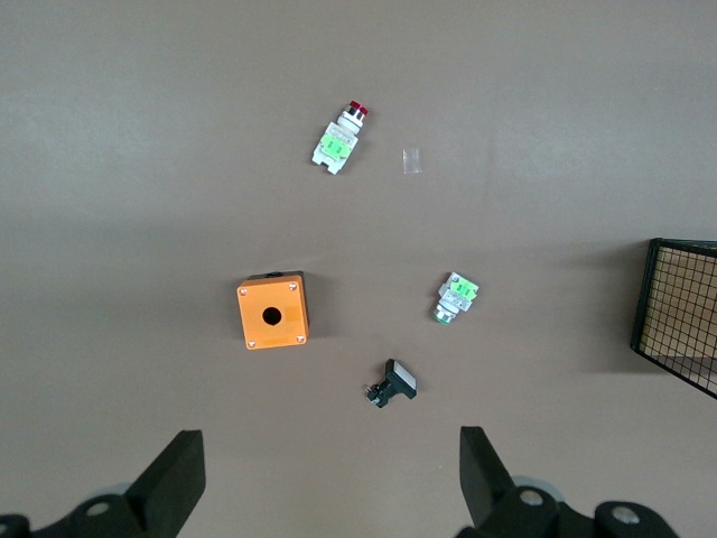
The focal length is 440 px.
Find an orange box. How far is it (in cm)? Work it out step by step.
Position in the image: (272, 299)
Edge pixels: (241, 314), (306, 306)
Apparent size = sqrt((306 - 241)**2 + (314 - 306)**2) = 65 px
Physical size ~ 7.6 cm
Distance = focal length * physical size / apparent size = 440 * 7.6 / 65 = 51.4 cm
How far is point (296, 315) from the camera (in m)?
0.505
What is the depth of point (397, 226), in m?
0.552
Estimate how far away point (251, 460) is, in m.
0.615
